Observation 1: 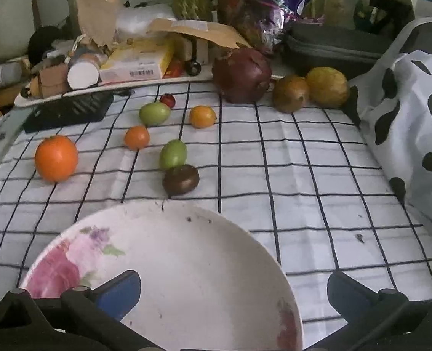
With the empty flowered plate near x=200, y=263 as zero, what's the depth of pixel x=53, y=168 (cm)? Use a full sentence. The distance from the camera to pixel x=53, y=168 exceeds that to the empty flowered plate near x=200, y=263 by 6.3 cm.
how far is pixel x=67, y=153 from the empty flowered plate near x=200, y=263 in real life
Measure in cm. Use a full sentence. Taking depth into account, the empty flowered plate near x=200, y=263 and pixel x=67, y=153 are 18.5 cm apart.
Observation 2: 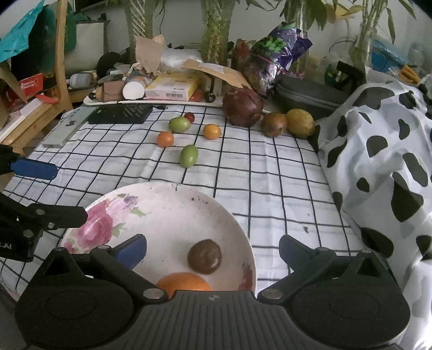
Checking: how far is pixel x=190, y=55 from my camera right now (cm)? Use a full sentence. The scene depth at pixel x=190, y=55 is 47.0 cm.
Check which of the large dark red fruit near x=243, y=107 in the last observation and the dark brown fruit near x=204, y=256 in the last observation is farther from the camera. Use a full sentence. Comparing the dark brown fruit near x=204, y=256 in the last observation and the large dark red fruit near x=243, y=107 in the last observation, the more distant object is the large dark red fruit.
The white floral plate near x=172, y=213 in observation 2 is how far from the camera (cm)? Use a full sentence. From the lens, the white floral plate near x=172, y=213 in observation 2 is about 22.7 cm away.
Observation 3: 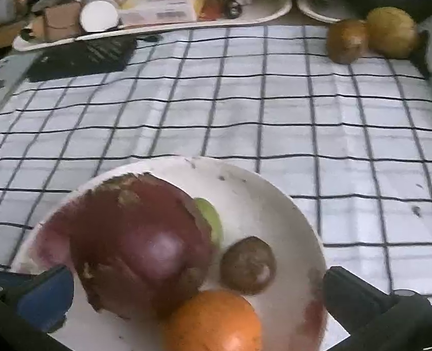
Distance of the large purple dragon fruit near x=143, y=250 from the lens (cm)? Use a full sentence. From the viewpoint of this photo, the large purple dragon fruit near x=143, y=250 is 16.7 cm away.
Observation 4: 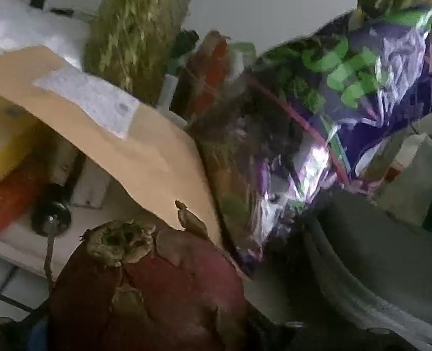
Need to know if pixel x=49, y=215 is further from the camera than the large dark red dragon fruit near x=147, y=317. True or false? True.
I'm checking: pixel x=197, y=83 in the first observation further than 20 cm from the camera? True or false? True.
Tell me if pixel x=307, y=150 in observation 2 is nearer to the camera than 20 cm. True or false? False.
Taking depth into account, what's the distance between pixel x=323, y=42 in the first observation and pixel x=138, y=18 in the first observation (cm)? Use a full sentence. The 3D distance between pixel x=323, y=42 in the first observation and pixel x=138, y=18 in the first observation comes to 33.8 cm.
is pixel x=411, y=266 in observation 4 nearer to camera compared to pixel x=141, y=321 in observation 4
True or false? False.
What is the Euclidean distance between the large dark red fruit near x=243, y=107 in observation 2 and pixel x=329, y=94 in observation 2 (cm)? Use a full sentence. As the crow flies, the large dark red fruit near x=243, y=107 in observation 2 to pixel x=329, y=94 in observation 2 is 21.4 cm.
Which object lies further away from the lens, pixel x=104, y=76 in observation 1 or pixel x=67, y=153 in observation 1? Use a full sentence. In terms of distance to the camera, between pixel x=104, y=76 in observation 1 and pixel x=67, y=153 in observation 1 the larger belongs to pixel x=104, y=76 in observation 1.
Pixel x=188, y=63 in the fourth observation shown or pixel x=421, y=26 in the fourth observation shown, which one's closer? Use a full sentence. Of pixel x=421, y=26 in the fourth observation shown and pixel x=188, y=63 in the fourth observation shown, the camera is closer to pixel x=421, y=26 in the fourth observation shown.
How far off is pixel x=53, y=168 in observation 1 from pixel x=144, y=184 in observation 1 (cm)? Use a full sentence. Between pixel x=144, y=184 in observation 1 and pixel x=53, y=168 in observation 1, the distance is 10.2 cm.
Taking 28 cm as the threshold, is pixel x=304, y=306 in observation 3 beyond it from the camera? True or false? False.
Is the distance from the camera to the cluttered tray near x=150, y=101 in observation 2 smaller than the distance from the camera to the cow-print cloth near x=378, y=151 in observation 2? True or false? False.
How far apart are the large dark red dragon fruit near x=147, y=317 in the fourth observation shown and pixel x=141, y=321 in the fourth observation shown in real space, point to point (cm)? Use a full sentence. The segment joining the large dark red dragon fruit near x=147, y=317 in the fourth observation shown and pixel x=141, y=321 in the fourth observation shown has a length of 0.2 cm.
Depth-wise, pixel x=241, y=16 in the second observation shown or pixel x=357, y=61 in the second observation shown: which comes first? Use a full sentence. Between pixel x=241, y=16 in the second observation shown and pixel x=357, y=61 in the second observation shown, the one that comes first in depth is pixel x=357, y=61 in the second observation shown.
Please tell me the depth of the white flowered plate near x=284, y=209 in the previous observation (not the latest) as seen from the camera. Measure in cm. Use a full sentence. The camera's distance to the white flowered plate near x=284, y=209 in the previous observation (not the latest) comes out to 23.4 cm.
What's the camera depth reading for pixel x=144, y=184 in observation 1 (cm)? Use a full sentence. The camera's distance to pixel x=144, y=184 in observation 1 comes out to 27.7 cm.
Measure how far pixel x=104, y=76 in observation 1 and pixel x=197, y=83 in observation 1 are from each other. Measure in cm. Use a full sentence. Measured point to point, pixel x=104, y=76 in observation 1 and pixel x=197, y=83 in observation 1 are 15.8 cm apart.
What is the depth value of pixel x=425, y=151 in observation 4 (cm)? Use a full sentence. The distance between the lens and pixel x=425, y=151 in observation 4 is 40.0 cm.
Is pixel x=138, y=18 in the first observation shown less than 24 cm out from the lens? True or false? False.
